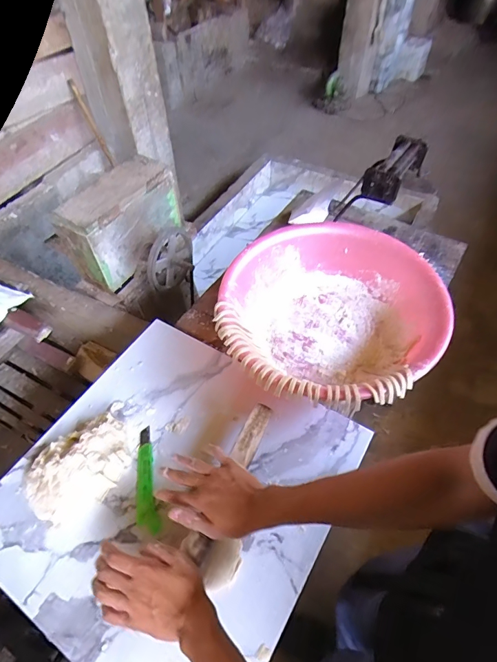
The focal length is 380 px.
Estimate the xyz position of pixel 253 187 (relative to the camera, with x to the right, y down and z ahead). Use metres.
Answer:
(0.034, -0.937, 2.502)

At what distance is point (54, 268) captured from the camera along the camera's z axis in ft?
6.030

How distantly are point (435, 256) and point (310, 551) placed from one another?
2.402 ft

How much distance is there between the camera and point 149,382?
752 millimetres

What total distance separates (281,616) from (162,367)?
46.0cm

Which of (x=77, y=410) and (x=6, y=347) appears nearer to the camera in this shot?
(x=77, y=410)

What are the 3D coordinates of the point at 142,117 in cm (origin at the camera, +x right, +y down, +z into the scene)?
(-49.5, -100.1, 179.5)

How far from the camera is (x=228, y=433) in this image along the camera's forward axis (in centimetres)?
68.8

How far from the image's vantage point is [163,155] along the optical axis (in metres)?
2.004

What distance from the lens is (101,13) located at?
1.451m

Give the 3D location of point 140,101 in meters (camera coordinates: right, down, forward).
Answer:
(-0.490, -1.045, 1.745)

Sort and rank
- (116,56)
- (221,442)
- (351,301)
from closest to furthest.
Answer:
(221,442), (351,301), (116,56)

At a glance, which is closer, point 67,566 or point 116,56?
point 67,566

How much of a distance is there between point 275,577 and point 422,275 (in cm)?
60.1

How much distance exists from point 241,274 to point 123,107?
1.411 m

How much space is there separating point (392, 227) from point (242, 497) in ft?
2.662

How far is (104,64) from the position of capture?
160.4 cm

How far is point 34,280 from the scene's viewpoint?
4.127 ft

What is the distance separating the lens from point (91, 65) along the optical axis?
1642mm

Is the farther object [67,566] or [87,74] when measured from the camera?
[87,74]

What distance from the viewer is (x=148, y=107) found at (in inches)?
70.95

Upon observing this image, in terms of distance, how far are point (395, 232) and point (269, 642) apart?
0.931 meters

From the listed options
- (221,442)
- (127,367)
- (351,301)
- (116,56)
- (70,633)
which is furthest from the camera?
(116,56)
